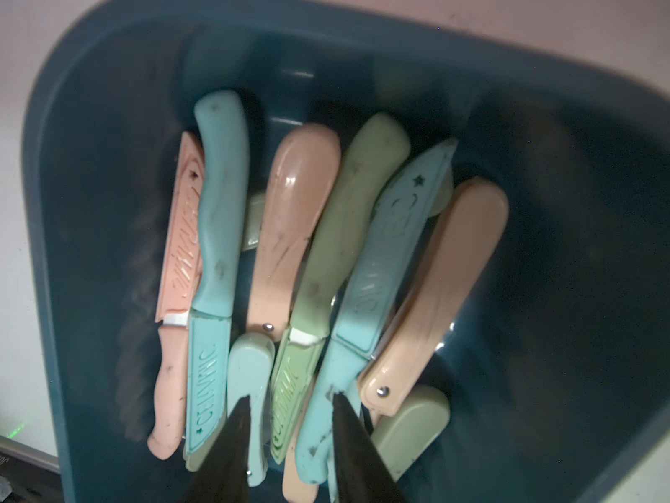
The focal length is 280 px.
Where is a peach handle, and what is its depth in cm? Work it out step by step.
Pixel: (468, 231)
Edge pixels: (374, 410), (493, 184)
Apparent size = √((493 − 374)² + (410 − 184)²) = 255 px
Actual size ≈ 9.9 cm
Depth = focal length × actual size / apparent size = 280 × 9.9 / 255 = 10.9 cm
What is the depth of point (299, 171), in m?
0.099
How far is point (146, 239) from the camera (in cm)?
12.8
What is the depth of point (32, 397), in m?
0.225
